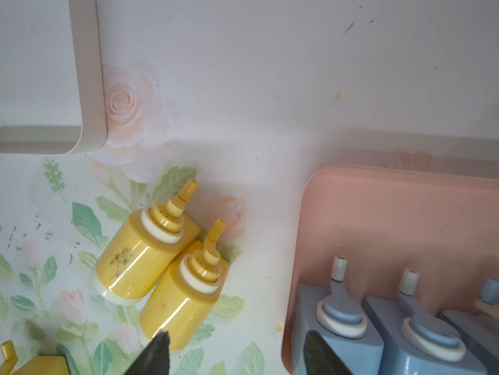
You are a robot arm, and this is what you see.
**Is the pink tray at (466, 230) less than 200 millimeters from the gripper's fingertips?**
No

